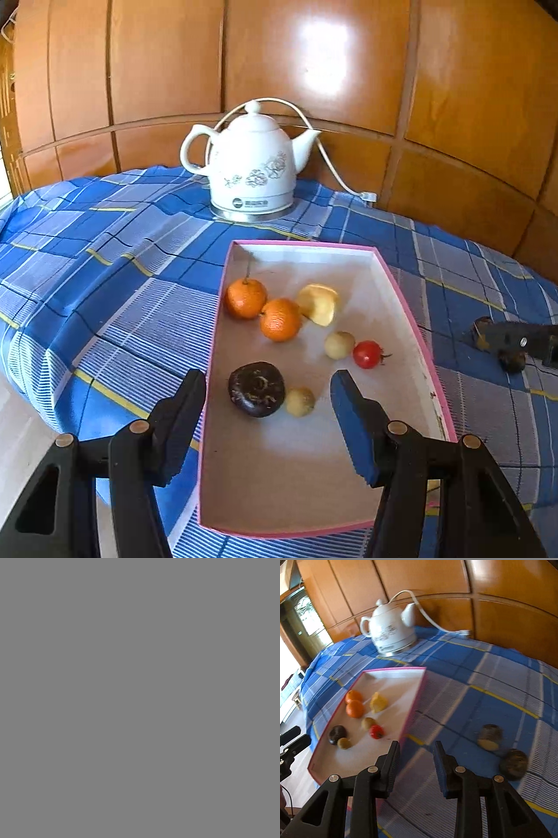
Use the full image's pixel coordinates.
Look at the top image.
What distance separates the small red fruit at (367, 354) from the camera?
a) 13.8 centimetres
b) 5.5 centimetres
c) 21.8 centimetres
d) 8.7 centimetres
c
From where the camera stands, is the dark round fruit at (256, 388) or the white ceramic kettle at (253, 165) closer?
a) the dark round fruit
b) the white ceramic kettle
a
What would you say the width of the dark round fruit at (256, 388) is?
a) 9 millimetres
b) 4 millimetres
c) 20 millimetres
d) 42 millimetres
d
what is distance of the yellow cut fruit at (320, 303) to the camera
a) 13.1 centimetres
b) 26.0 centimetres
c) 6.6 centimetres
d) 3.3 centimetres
b
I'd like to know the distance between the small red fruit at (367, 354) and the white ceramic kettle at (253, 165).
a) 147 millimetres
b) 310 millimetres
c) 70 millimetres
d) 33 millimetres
b
